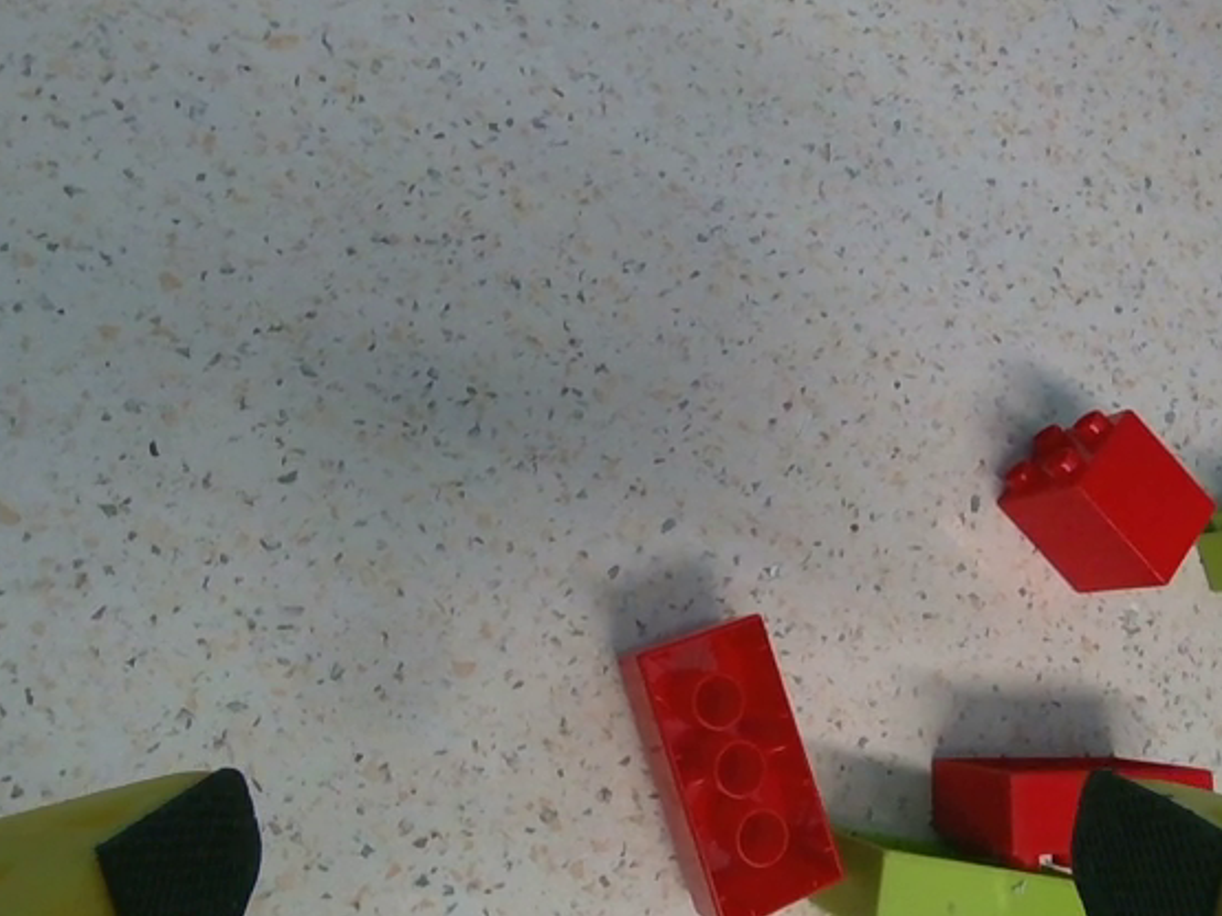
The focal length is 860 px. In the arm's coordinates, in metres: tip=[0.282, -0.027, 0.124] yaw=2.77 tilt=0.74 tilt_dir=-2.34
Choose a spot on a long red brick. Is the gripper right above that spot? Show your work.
Long red brick: pixel (736, 767)
Spot straight below the gripper: (506, 743)
Error right in the picture ≈ 0.050 m
Error up in the picture ≈ -0.005 m
Picture right, in the arm's axes = (cos(yaw), sin(yaw)) = (cos(2.77), sin(2.77)) = (-0.932, 0.363)
Picture up, in the arm's axes = (-sin(yaw), cos(yaw)) = (-0.363, -0.932)
Move = error right × picture right + error up × picture up = 0.050 × (-0.932, 0.363) + (-0.005) × (-0.363, -0.932) = (-0.045, 0.023) m
Goal = tip + move = (0.282, -0.027) + (-0.045, 0.023) = (0.237, -0.004) m
Distance to move = √((-0.045)² + 0.023²) = 0.051 m
Lined up (within 0.02 m)? 0.051 ≥ 0.02, so no
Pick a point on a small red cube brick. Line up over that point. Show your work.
Small red cube brick: pixel (1106, 500)
Spot straight below the gripper: (506, 743)
Error right in the picture ≈ 0.151 m
Error up in the picture ≈ 0.061 m
Picture right, in the arm's axes = (cos(yaw), sin(yaw)) = (cos(2.77), sin(2.77)) = (-0.932, 0.363)
Picture up, in the arm's axes = (-sin(yaw), cos(yaw)) = (-0.363, -0.932)
Move = error right × picture right + error up × picture up = 0.151 × (-0.932, 0.363) + 0.061 × (-0.363, -0.932) = (-0.163, -0.002) m
Goal = tip + move = (0.282, -0.027) + (-0.163, -0.002) = (0.119, -0.029) m
Distance to move = √((-0.163)² + (-0.002)²) = 0.163 m
Lined up to begin with (within 0.02 m)? 0.163 ≥ 0.02, so no
